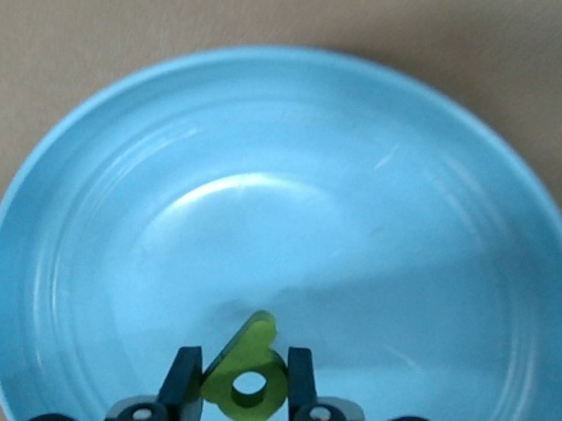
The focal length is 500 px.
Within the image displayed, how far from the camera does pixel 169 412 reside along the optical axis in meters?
0.123

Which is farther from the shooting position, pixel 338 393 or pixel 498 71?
pixel 338 393

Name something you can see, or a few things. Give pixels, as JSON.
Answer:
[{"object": "small green letter", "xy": [243, 378]}]

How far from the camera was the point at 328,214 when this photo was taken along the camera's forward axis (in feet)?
0.550

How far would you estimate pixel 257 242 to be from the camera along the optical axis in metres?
0.173

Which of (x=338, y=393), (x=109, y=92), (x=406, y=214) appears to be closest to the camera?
(x=109, y=92)

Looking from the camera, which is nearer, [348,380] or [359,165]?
[359,165]

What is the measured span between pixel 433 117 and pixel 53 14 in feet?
0.426

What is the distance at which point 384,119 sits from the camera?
0.491 ft

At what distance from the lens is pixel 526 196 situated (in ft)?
0.458

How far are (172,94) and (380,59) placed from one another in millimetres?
66

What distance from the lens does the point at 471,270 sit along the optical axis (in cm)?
16.5

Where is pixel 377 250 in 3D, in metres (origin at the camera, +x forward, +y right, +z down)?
(0.169, 0.032, 0.013)

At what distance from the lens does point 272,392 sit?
149mm

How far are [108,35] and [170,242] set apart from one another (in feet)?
0.243

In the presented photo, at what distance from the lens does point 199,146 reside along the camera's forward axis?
0.165 metres

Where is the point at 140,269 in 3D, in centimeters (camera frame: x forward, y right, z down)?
(18.1, -5.2, 2.2)

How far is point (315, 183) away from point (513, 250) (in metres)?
0.066
